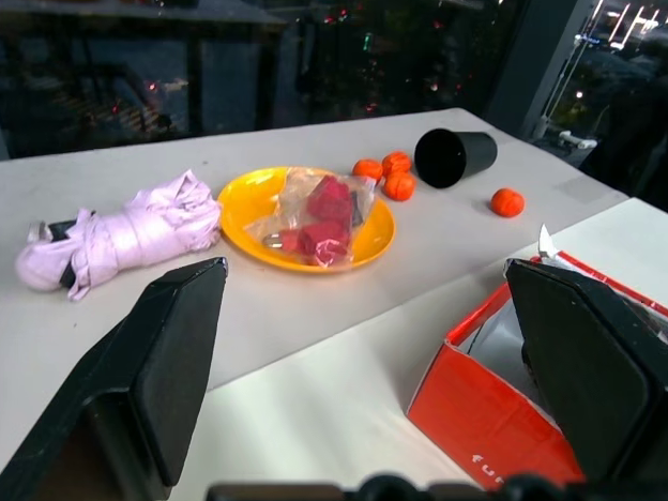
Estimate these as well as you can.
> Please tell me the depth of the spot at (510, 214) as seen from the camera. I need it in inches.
Approximately 21.8 in
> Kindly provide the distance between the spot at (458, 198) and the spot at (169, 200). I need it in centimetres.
Approximately 38.1 cm
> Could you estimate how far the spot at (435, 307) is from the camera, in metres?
Approximately 0.397 m
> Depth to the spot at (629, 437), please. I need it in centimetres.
Approximately 6.3 cm
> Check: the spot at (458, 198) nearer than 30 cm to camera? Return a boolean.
False
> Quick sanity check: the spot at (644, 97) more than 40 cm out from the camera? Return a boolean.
True
